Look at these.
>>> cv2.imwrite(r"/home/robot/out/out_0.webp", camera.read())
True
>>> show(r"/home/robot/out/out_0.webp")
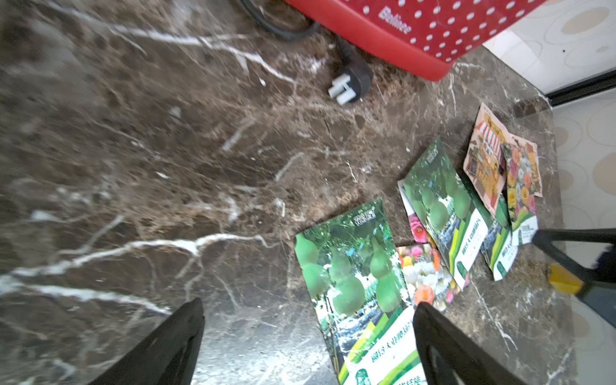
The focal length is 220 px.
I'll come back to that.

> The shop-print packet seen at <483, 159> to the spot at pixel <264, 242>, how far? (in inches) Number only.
15.2
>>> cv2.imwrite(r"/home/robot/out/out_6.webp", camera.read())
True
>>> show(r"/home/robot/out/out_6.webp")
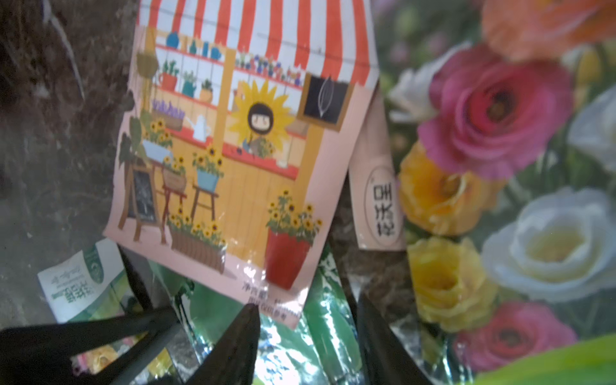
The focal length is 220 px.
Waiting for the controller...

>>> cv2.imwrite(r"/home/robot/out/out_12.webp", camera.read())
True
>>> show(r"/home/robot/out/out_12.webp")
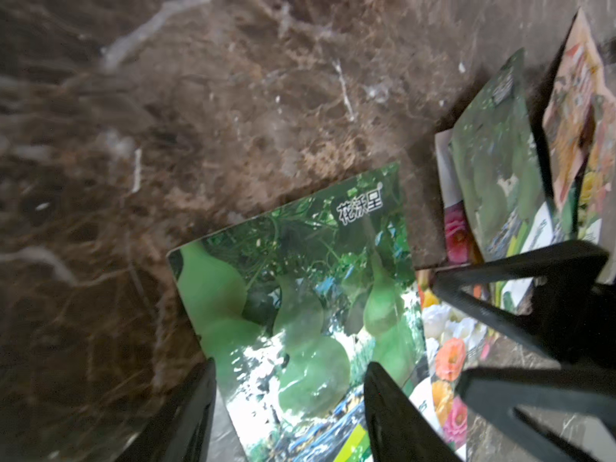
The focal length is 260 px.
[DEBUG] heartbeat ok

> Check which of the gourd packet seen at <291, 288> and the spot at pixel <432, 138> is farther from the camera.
spot at pixel <432, 138>
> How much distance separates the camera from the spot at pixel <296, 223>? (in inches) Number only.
4.3
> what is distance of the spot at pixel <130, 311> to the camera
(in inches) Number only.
3.1
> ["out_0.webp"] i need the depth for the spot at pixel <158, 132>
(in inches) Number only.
6.6
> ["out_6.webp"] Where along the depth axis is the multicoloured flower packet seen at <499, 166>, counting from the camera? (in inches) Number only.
2.5
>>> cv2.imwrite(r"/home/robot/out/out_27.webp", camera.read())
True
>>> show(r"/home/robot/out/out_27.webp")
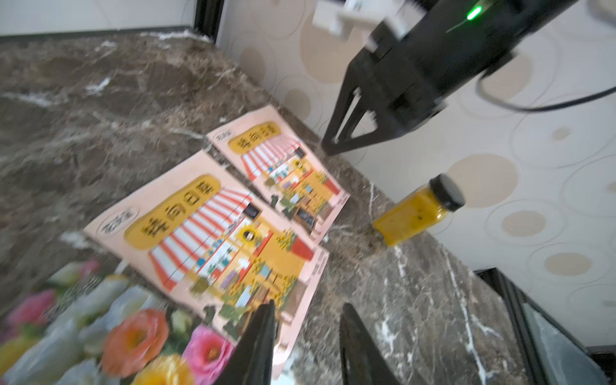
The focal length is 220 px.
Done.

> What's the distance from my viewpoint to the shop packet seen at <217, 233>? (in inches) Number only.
7.6
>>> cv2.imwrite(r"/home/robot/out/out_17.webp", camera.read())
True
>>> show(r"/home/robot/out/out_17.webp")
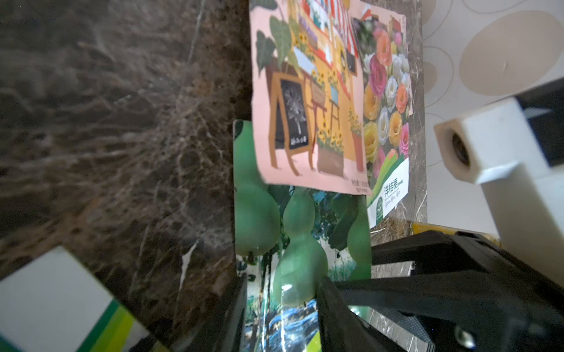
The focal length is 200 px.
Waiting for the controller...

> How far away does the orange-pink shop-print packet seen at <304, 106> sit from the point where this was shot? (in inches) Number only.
4.0
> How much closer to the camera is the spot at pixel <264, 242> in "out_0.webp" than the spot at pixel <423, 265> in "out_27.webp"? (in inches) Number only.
5.1
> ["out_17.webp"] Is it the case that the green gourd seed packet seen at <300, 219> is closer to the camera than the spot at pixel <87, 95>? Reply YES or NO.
NO
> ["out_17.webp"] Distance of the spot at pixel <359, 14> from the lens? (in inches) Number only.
6.0
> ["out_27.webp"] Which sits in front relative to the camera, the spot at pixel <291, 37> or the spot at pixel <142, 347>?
spot at pixel <142, 347>
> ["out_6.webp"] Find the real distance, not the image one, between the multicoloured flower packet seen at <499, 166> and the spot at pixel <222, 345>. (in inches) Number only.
3.9
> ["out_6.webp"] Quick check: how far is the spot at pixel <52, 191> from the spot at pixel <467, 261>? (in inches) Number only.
9.8
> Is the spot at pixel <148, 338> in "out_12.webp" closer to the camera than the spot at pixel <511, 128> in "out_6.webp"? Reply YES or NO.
NO
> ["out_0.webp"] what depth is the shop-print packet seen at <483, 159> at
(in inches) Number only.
14.3
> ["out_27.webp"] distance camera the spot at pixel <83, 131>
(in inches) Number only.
7.2
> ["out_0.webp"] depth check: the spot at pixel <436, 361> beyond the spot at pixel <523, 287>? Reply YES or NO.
NO
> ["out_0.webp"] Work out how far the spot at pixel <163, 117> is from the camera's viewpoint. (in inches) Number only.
6.7
